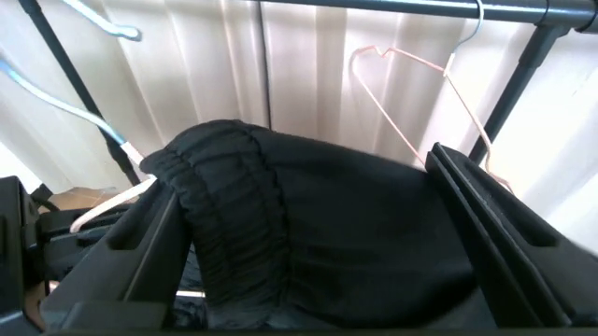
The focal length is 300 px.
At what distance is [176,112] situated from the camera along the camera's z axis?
91.2 centimetres

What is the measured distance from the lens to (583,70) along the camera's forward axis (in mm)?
541

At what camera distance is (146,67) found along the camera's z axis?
822mm

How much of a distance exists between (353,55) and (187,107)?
508 millimetres

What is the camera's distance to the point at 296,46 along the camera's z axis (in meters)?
0.661

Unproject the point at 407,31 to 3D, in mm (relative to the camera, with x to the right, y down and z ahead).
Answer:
(213, -265, 583)

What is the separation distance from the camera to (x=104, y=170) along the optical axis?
4.593ft

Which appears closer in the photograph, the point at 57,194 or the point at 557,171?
the point at 557,171

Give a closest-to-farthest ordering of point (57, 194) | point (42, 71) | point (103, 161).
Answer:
point (42, 71), point (103, 161), point (57, 194)

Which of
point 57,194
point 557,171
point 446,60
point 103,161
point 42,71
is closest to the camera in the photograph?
point 446,60

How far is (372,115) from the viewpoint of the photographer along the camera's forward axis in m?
0.760

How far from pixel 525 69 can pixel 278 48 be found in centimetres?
47.1

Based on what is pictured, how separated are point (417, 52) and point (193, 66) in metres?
0.525

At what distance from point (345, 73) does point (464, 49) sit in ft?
0.759

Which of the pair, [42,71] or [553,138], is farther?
[42,71]

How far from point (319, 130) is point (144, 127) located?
0.602 metres

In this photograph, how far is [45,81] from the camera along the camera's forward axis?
0.996 m

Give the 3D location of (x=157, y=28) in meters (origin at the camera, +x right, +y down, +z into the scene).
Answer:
(-0.335, -0.337, 0.725)

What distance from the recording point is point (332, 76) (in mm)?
684

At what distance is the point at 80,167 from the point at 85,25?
880 millimetres

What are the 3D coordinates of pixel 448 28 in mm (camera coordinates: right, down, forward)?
(277, -257, 553)

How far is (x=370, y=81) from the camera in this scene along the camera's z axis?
684 mm
